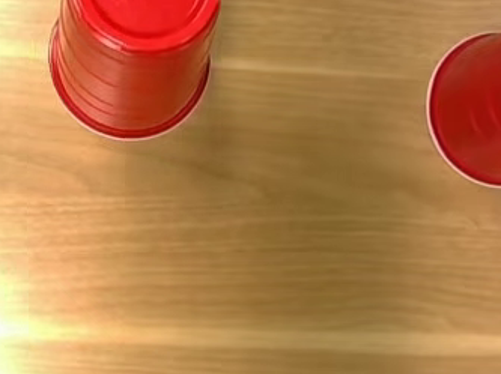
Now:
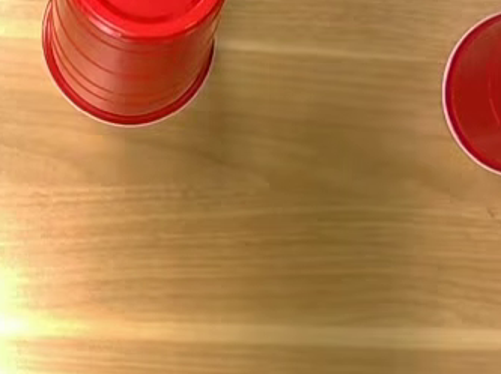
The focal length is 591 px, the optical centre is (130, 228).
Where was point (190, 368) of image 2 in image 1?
[189, 372]
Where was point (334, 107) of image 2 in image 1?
[324, 122]
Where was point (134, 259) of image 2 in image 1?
[135, 266]
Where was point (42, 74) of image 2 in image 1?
[48, 91]
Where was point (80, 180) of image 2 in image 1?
[83, 191]
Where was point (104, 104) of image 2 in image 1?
[106, 118]
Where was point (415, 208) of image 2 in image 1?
[403, 217]
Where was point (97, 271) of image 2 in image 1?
[99, 277]
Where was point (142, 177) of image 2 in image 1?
[142, 188]
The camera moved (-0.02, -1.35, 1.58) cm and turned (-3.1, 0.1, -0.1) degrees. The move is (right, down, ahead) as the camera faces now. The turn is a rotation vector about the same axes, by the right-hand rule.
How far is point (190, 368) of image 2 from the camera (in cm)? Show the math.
In image 1: (189, 372)
Lens distortion: small
Without the rotation = (189, 372) rotated by (3.1, -0.1, 0.1) degrees = (187, 339)
Parallax in y = 339 - 368 = -29 px
Pixels from centre = 339 - 228 = 111 px
Depth = (focal length * move down - pixels from centre * move ahead) / parallax = (591 * (-1.35) - 111 * 1.58) / (-29) = (-797.85 - 175.38) / (-29) = -973.23 / (-29) = 33.6 cm
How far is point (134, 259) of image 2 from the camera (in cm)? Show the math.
In image 1: (135, 266)
Lens distortion: small
Without the rotation = (135, 266) rotated by (3.1, -0.1, 0.1) degrees = (134, 234)
Parallax in y = 234 - 259 = -25 px
Pixels from centre = 234 - 228 = 6 px
Depth = (focal length * move down - pixels from centre * move ahead) / parallax = (591 * (-1.35) - 6 * 1.58) / (-25) = (-797.85 - 9.48) / (-25) = -807.33 / (-25) = 32.3 cm
